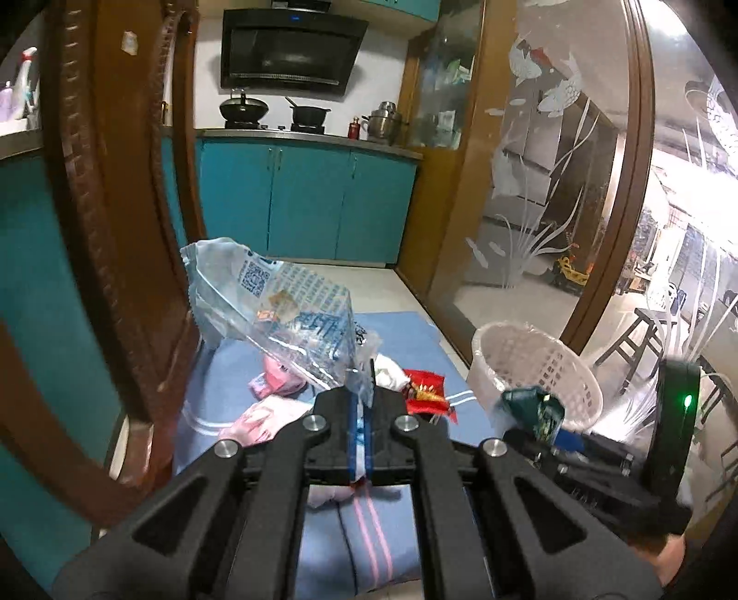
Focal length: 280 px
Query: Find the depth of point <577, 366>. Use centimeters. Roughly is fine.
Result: About 43 centimeters from the camera.
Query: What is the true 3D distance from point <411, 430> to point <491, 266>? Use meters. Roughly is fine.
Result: ~1.10 meters
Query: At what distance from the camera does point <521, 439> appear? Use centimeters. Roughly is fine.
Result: About 17 centimeters from the camera.
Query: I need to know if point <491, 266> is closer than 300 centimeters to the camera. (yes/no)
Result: yes
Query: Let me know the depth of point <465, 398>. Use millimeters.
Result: Depth: 387 millimeters.
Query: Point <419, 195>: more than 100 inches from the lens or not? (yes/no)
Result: no
